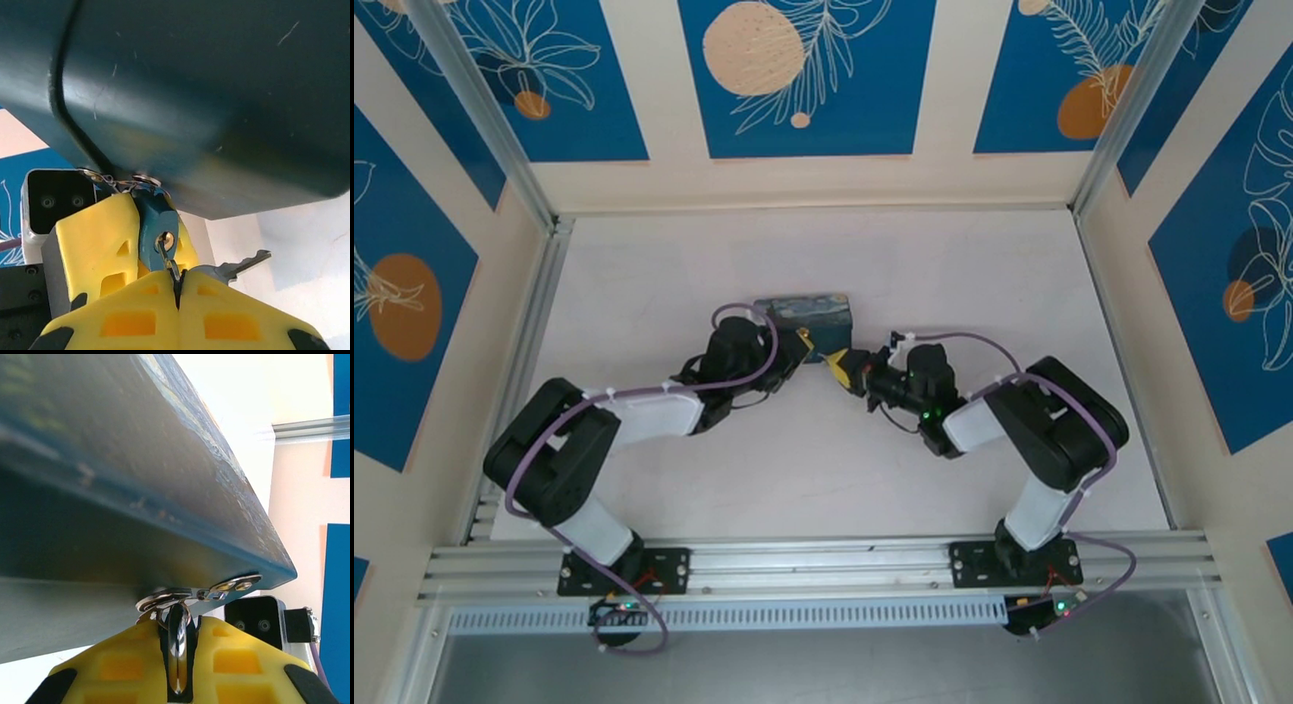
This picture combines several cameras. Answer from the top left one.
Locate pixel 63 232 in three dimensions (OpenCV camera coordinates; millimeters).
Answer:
(-42, 22, 129)

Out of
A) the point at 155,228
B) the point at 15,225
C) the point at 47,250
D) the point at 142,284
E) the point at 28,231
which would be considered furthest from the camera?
the point at 15,225

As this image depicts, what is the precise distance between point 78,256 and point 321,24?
0.10 meters

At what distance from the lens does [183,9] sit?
0.06m

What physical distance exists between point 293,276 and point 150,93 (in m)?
0.26

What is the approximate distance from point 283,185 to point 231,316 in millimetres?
30

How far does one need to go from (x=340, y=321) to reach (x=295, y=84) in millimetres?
208

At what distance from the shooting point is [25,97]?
0.07m

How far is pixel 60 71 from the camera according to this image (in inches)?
2.44

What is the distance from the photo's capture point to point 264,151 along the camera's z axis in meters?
0.06

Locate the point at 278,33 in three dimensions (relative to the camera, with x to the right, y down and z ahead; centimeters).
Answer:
(1.9, -2.6, 6.1)

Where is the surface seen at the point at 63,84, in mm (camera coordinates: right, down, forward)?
(-21, -17, 64)

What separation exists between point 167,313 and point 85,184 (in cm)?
16.1

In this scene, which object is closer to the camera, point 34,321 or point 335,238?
point 34,321

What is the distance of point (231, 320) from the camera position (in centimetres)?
7.2

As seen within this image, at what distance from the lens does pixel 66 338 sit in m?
0.06

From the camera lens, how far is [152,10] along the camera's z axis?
61 mm

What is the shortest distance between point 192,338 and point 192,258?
7.9 centimetres

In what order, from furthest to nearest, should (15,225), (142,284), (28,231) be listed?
(15,225) > (28,231) > (142,284)

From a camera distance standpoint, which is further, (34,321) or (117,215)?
(34,321)

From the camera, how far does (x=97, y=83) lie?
62 mm

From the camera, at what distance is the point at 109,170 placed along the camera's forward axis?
0.423 ft

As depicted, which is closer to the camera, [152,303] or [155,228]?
[152,303]
